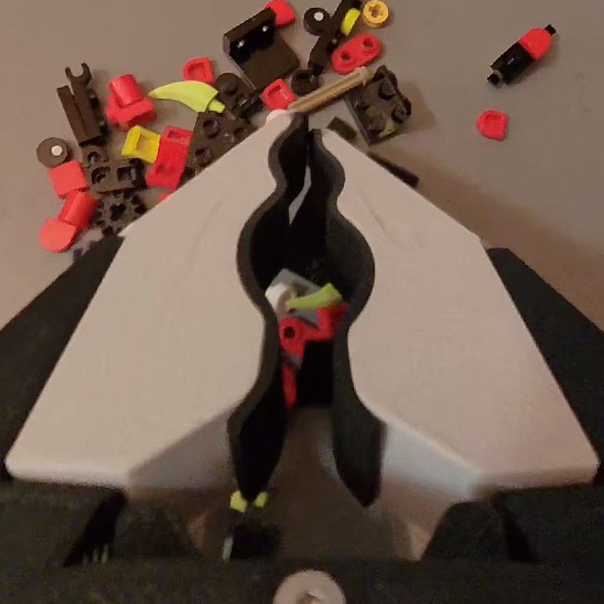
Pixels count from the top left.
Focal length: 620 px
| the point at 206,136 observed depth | 16 cm. |
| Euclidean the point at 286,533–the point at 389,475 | 9 cm. |
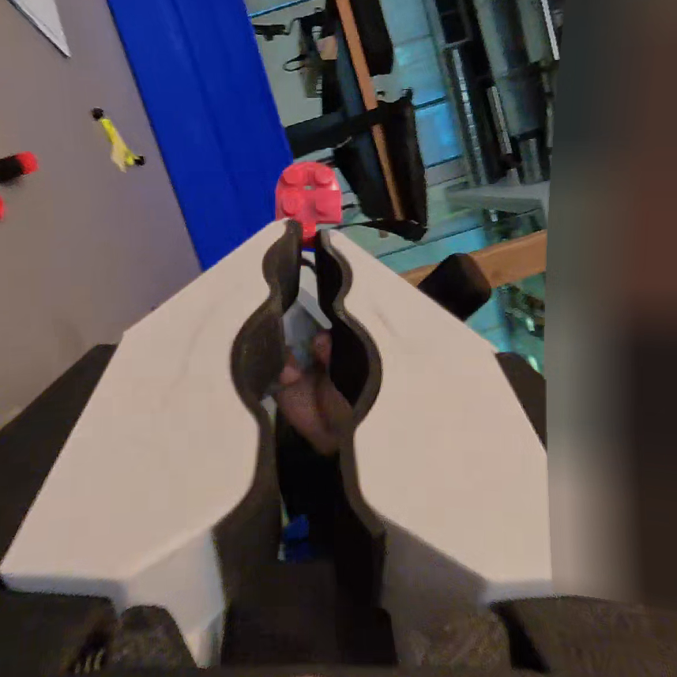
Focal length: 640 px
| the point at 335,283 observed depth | 12 cm. |
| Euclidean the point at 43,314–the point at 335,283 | 15 cm. |
